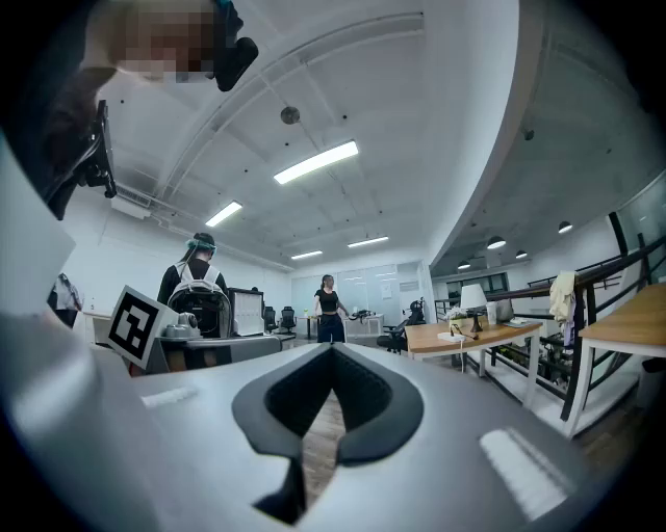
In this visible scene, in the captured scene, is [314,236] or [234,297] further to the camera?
[314,236]

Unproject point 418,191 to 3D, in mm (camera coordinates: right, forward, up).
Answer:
(2138, 3413, 1862)

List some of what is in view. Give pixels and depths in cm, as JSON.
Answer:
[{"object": "lamp", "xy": [474, 299], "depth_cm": 88.2}]

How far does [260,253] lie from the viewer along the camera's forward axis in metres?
5.188

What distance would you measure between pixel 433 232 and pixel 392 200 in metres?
1.341

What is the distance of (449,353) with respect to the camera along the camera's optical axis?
76.0 cm

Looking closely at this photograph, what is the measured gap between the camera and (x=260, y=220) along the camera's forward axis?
4.316 meters

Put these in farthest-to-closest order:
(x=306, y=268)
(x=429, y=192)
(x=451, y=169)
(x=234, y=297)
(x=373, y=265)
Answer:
(x=306, y=268)
(x=373, y=265)
(x=429, y=192)
(x=451, y=169)
(x=234, y=297)

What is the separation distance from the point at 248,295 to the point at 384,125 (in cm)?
306.5

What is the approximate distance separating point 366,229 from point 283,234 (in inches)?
111.91

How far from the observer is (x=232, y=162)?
7.605 ft

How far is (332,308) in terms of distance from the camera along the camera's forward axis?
233.2 centimetres

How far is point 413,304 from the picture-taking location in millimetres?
2354

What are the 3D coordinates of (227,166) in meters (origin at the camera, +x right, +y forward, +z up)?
(-2.004, 2.371, 1.903)

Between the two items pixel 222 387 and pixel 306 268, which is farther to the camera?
pixel 306 268

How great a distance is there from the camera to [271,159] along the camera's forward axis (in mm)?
2430

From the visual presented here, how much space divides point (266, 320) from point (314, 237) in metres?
3.270

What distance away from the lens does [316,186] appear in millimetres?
3327
